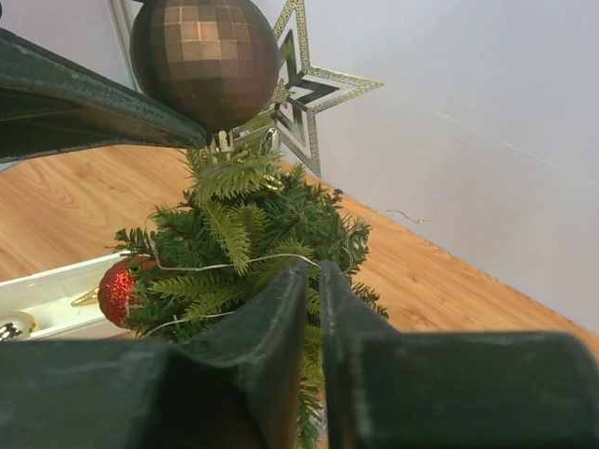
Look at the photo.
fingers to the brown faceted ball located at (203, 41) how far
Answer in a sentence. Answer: The brown faceted ball located at (203, 41) lies roughly 8.4 cm from the fingertips.
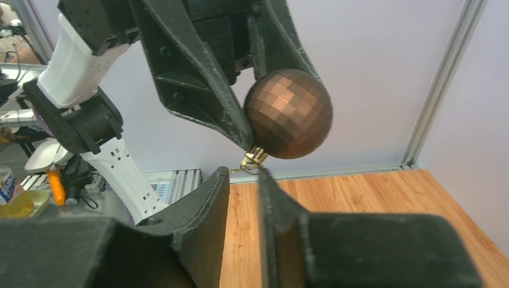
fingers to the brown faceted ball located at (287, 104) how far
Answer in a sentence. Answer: The brown faceted ball located at (287, 104) lies roughly 5.2 cm from the fingertips.
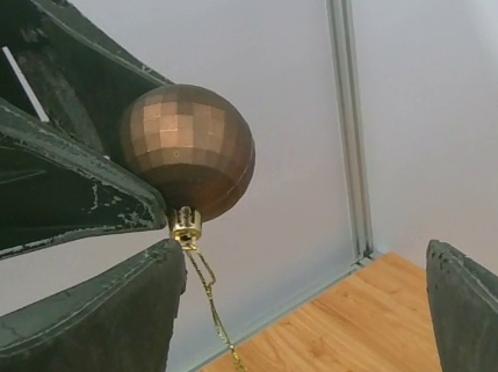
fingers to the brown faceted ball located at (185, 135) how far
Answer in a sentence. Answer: The brown faceted ball located at (185, 135) lies roughly 5.1 cm from the fingertips.
